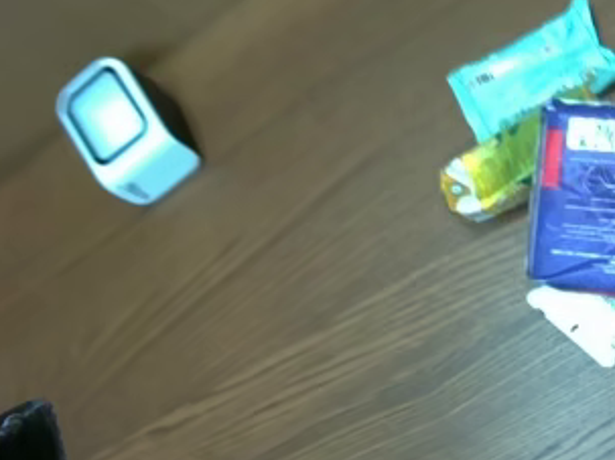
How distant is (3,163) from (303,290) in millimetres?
480

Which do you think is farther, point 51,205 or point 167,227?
point 51,205

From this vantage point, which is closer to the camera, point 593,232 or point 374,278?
point 593,232

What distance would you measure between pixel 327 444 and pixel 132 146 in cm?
33.7

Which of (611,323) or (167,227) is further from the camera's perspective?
(167,227)

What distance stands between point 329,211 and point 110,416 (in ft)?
0.992

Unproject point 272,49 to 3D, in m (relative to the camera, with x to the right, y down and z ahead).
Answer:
(-0.034, -0.188, 0.682)

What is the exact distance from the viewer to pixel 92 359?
0.712m

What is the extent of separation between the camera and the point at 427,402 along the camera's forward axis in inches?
20.31

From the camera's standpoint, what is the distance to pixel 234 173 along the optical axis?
0.671m

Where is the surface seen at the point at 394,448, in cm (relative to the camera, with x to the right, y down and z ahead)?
(7.0, 17.2, 52.2)

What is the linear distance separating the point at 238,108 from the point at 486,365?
0.363m

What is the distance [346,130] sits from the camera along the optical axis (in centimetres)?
61.3

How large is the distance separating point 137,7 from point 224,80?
0.119 meters

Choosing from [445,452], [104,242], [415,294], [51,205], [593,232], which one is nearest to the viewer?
[593,232]

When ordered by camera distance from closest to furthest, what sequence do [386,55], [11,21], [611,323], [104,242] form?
[611,323] < [386,55] < [11,21] < [104,242]

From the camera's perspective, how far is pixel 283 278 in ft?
2.007

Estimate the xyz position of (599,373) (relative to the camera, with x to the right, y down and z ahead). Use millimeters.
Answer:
(208, 103, 454)

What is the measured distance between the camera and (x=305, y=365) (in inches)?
22.84

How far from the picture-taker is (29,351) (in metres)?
0.764

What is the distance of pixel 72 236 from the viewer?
77.3cm

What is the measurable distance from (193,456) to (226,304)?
138mm

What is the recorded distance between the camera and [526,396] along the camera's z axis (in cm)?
47.8
